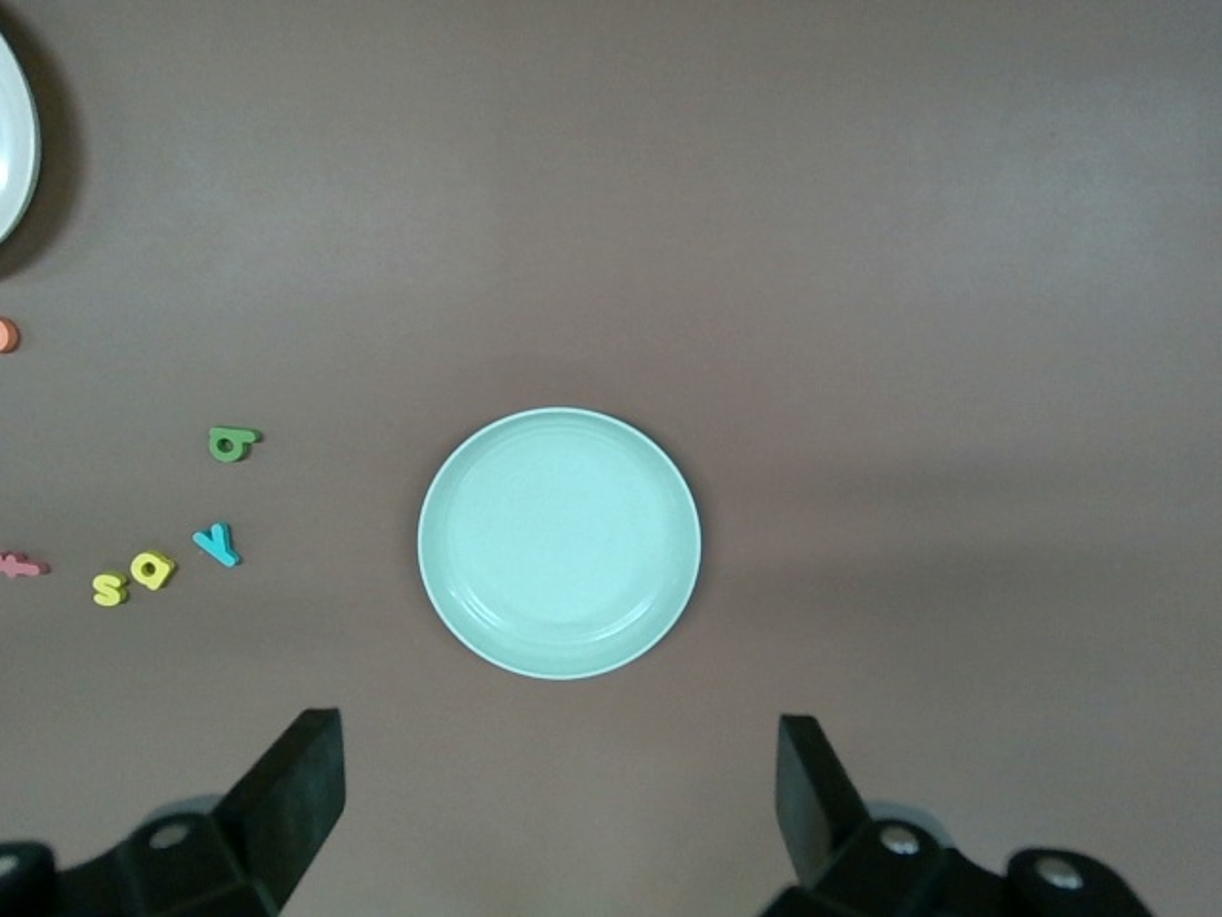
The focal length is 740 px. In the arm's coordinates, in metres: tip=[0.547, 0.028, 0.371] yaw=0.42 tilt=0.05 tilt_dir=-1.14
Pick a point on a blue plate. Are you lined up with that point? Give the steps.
Blue plate: at (558, 520)
Going straight down, the gripper lands at: (594, 461)
Offset right in the picture ~ -0.027 m
Offset up in the picture ~ -0.043 m
Picture right, in the arm's axes = (cos(yaw), sin(yaw)) = (cos(0.42), sin(0.42)) = (0.913, 0.408)
Picture up, in the arm's axes = (-sin(yaw), cos(yaw)) = (-0.408, 0.913)
Move = offset right * picture right + offset up * picture up = -0.027 * (0.913, 0.408) + (-0.043) * (-0.408, 0.913) = (-0.007, -0.050) m
Goal = tip + move = (0.547, 0.028) + (-0.007, -0.050) = (0.540, -0.022) m
Distance to move = sqrt((-0.007)**2 + (-0.050)**2) = 0.050 m
Lined up (within 0.02 m)? 0.050 >= 0.02, so no
